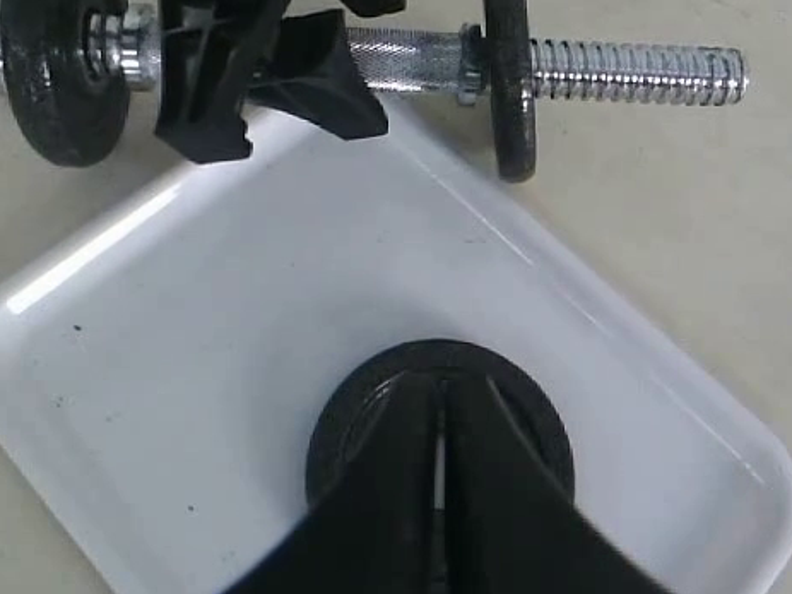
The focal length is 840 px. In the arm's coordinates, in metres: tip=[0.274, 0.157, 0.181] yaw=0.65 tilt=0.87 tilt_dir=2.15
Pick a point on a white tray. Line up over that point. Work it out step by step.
White tray: pixel (156, 367)
Going straight down, the gripper lands at: (392, 573)
Error right in the picture ≈ -0.086 m
Error up in the picture ≈ 0.067 m
Picture right, in the arm's axes = (cos(yaw), sin(yaw)) = (cos(0.65), sin(0.65)) = (0.796, 0.605)
Picture up, in the arm's axes = (-sin(yaw), cos(yaw)) = (-0.605, 0.796)
Move = error right · picture right + error up · picture up = -0.086 · (0.796, 0.605) + 0.067 · (-0.605, 0.796) = (-0.109, 0.001) m
Goal = tip + move = (0.274, 0.157) + (-0.109, 0.001) = (0.165, 0.158) m
Length of the move = √((-0.109)² + 0.001²) = 0.109 m
Already lined up (within 0.02 m)? 0.109 ≥ 0.02, so no
